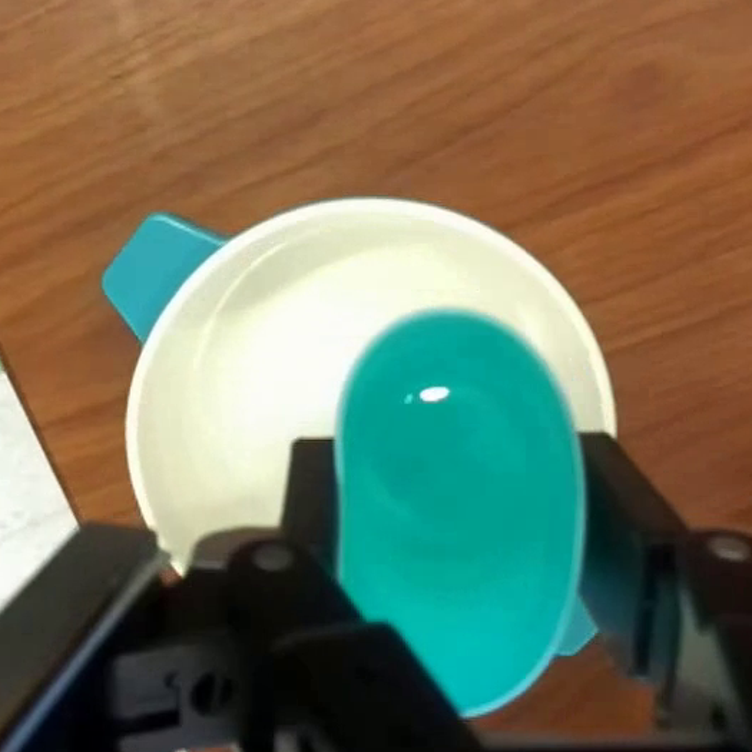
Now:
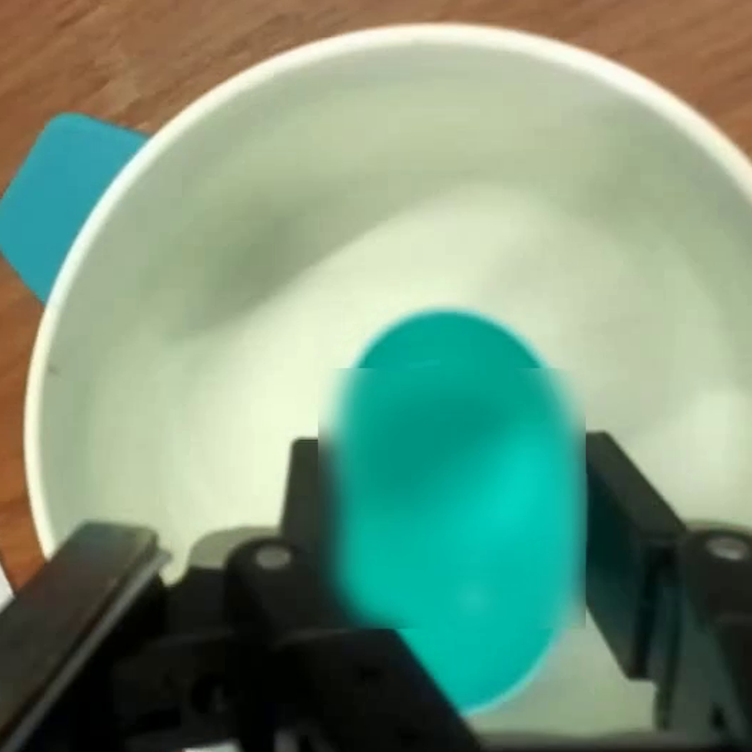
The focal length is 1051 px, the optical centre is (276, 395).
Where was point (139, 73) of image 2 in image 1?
[174, 123]
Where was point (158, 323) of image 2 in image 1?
[195, 328]
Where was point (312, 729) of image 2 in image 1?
on the gripper
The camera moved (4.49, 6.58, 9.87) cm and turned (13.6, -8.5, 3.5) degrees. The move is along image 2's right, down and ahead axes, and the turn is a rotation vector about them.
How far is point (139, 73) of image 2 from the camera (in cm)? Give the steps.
Match in image 1: (174, 123)
Lens distortion: small
Corrected for the turn = (174, 123) rotated by (-13.6, 8.5, -3.5) degrees = (323, 381)
Shift in y = 381 - 73 = 308 px
Pixels from centre = 381 - 395 = -14 px
Depth = (focal length * move down - pixels from centre * move ahead) / shift = (1051 * 6.58 - (-14) * 9.87) / 308 = (6915.58 - (-138.18)) / 308 = 7053.76 / 308 = 22.9 cm
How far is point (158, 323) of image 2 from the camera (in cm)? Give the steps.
Match in image 1: (195, 328)
Lens distortion: small
Corrected for the turn = (195, 328) rotated by (-13.6, 8.5, -3.5) degrees = (356, 580)
Shift in y = 580 - 323 = 257 px
Pixels from centre = 580 - 395 = 185 px
Depth = (focal length * move down - pixels from centre * move ahead) / shift = (1051 * 6.58 - 185 * 9.87) / 257 = (6915.58 - 1825.95) / 257 = 5089.63 / 257 = 19.8 cm
